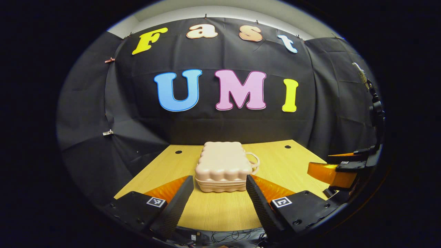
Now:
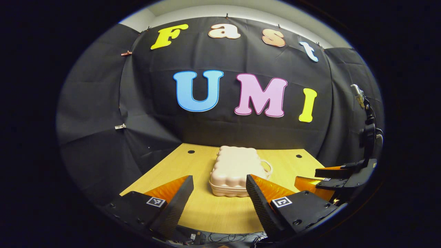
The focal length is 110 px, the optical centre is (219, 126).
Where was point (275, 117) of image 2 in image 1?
[258, 109]
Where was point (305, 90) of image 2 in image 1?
[285, 81]
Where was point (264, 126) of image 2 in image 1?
[247, 120]
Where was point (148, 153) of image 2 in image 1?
[137, 157]
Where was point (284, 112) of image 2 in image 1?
[266, 104]
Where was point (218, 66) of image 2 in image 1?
[196, 65]
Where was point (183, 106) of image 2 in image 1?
[165, 107]
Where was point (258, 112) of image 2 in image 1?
[239, 106]
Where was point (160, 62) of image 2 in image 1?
[142, 66]
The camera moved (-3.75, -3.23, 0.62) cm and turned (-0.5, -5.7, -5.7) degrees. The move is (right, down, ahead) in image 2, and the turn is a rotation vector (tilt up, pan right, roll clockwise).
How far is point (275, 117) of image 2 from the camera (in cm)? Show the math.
In image 1: (258, 109)
Lens distortion: too large to triangulate
Depth ≈ 67.8 cm
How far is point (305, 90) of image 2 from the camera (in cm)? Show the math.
In image 1: (285, 81)
Lens distortion: too large to triangulate
Depth ≈ 57.7 cm
